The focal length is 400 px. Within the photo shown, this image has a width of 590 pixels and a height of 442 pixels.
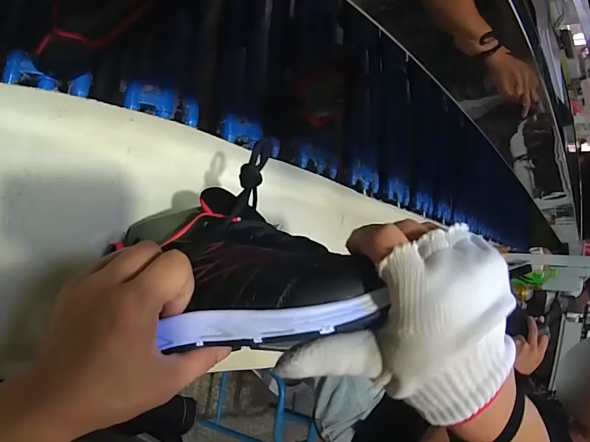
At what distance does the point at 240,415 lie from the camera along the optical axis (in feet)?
4.95

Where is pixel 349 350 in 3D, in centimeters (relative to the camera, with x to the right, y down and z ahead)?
(3.1, 6.8, 20.7)

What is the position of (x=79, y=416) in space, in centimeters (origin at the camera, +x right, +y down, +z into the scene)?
(-11.3, 10.9, 17.7)

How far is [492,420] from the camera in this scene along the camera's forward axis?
20.8cm

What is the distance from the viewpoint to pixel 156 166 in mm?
354

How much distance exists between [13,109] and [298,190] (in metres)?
0.34

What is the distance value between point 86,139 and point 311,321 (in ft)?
0.79

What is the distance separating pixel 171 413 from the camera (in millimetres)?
436

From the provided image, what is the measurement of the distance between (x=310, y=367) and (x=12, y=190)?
0.835 feet

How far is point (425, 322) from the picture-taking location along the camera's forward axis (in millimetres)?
186

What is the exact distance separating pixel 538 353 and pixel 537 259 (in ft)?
1.86

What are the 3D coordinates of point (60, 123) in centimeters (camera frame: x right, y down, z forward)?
(-19.0, -8.3, 28.4)

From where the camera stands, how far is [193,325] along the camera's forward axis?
232 mm

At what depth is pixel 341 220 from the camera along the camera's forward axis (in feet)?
1.89

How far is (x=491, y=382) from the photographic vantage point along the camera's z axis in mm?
199

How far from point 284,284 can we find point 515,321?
794 mm

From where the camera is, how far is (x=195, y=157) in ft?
1.27
